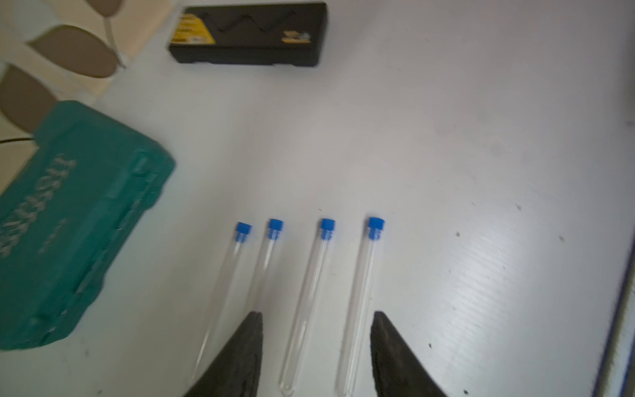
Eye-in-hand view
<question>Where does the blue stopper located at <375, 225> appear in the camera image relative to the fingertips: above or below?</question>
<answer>above</answer>
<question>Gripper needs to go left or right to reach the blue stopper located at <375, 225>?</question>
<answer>right</answer>
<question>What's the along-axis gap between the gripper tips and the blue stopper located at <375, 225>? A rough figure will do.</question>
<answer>14 centimetres</answer>
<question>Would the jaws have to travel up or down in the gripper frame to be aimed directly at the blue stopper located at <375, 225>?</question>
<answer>down</answer>
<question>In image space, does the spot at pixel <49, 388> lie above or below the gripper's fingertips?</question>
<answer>below</answer>
